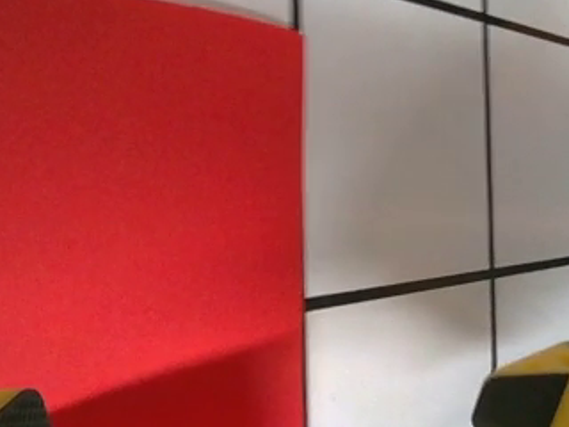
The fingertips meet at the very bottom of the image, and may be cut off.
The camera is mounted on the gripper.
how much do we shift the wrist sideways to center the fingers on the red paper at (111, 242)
Left 5.1cm
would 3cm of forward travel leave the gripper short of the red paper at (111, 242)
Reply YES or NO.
YES
